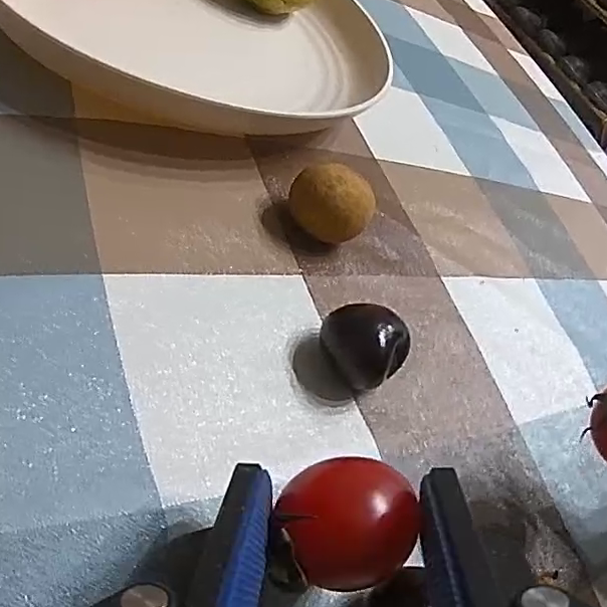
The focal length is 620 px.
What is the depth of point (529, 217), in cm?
36.2
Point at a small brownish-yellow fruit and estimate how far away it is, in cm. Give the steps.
Location: (330, 199)
Endpoints: (296, 176), (365, 227)
Span in pixels = sqrt((365 - 296)^2 + (227 - 176)^2) = 86 px
Actual span: about 3.2 cm
Distance from the camera = focal length * actual span / span in pixels = 620 * 3.2 / 86 = 23.1 cm
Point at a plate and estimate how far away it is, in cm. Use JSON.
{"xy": [157, 35], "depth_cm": 26.0}
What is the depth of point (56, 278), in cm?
16.9
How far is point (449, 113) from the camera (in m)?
0.389
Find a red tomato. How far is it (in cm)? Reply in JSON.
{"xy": [347, 512], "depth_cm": 12.8}
